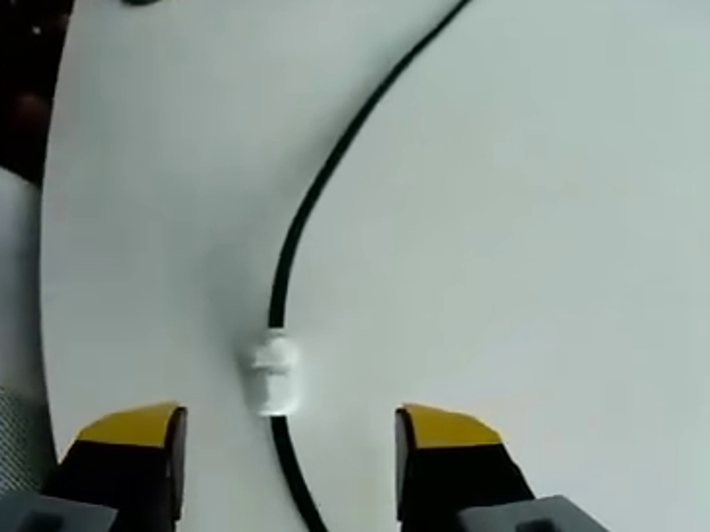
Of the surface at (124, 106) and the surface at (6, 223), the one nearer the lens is the surface at (6, 223).
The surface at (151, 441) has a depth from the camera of 8 cm.
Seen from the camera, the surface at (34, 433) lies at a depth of 16 cm.
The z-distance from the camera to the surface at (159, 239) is 19 cm.
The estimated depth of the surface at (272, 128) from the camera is 22 cm.
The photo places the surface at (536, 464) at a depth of 15 cm.
